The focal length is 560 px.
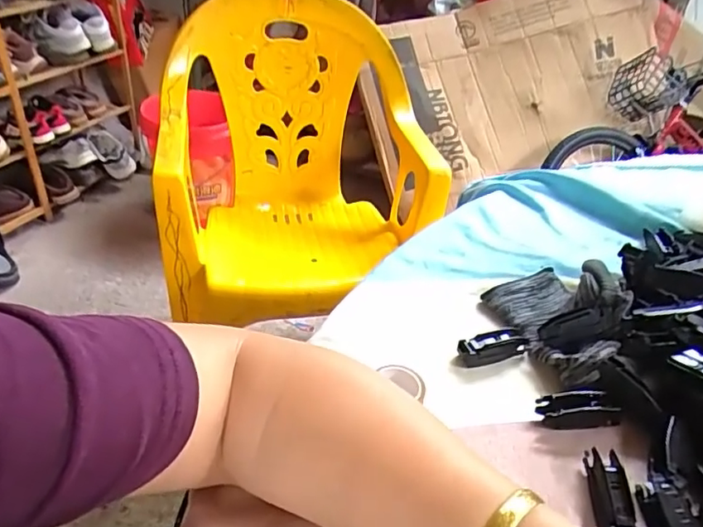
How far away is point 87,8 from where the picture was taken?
6.647 ft

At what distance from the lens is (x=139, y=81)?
246.6 centimetres

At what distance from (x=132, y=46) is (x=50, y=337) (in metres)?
2.600

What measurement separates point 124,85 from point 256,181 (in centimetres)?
126.1

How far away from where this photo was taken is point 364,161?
97.11 inches

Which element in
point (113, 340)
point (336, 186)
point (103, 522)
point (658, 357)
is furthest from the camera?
point (336, 186)

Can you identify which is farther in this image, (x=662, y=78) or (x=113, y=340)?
(x=662, y=78)

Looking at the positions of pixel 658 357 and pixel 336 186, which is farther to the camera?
pixel 336 186

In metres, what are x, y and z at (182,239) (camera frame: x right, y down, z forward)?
(-0.320, -0.046, 1.071)

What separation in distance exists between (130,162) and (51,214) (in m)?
0.359

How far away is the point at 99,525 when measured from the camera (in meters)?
1.092

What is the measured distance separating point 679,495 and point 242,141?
4.175 feet

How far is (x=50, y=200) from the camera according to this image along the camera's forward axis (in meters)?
2.064

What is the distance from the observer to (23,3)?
1876 millimetres

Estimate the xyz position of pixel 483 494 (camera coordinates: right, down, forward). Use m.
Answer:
(0.050, 0.087, 0.209)

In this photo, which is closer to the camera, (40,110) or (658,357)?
(658,357)

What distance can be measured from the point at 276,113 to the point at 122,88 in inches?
49.42

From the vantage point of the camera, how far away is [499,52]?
80.46 inches

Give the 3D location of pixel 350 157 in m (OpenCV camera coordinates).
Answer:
(-0.003, -0.464, 2.490)

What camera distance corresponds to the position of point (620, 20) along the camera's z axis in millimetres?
2123

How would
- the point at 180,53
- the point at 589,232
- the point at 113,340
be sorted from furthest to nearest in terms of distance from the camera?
the point at 180,53
the point at 589,232
the point at 113,340

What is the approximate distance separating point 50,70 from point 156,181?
124.3 cm

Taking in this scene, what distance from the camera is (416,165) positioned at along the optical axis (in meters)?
1.244
